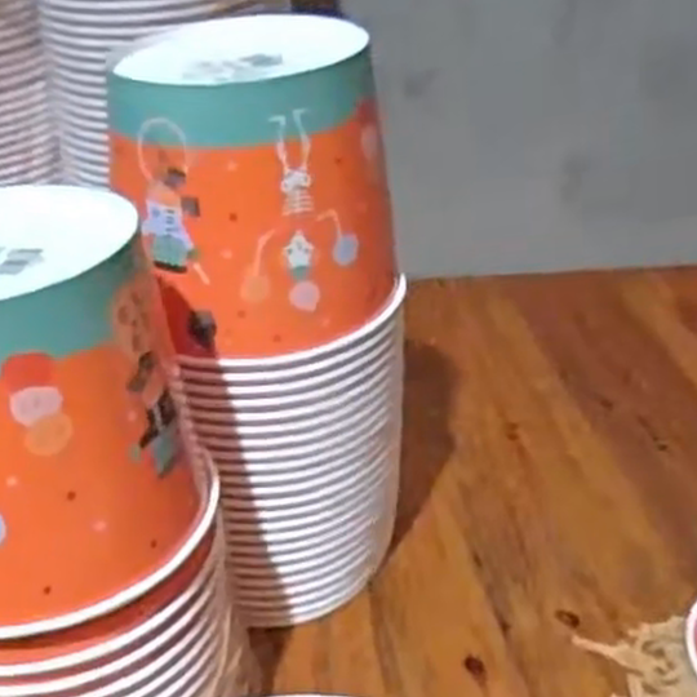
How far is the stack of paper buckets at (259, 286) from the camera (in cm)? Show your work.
Edge pixels: (218, 18), (312, 621)
True span ~ 33.7 cm
Span in the image = sqrt((312 - 218)**2 + (621 - 18)**2) = 610 px
Focal length ~ 1010 px
Depth = focal length * true span / span in the image = 1010 * 33.7 / 610 = 55.8 cm
